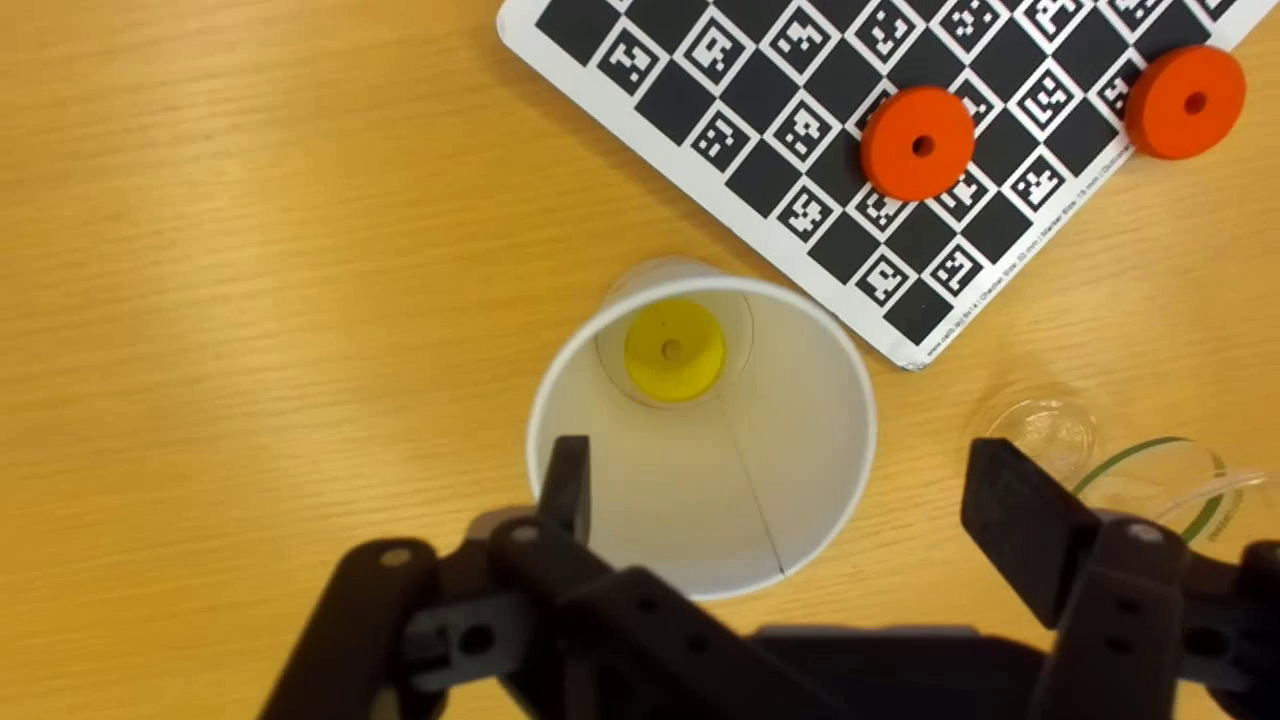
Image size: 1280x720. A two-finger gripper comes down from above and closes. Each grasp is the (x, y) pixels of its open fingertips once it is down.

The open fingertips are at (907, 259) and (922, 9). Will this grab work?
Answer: Yes

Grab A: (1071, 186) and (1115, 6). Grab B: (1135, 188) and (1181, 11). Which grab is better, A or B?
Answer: B

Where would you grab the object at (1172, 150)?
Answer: [[1150, 189], [1204, 11]]

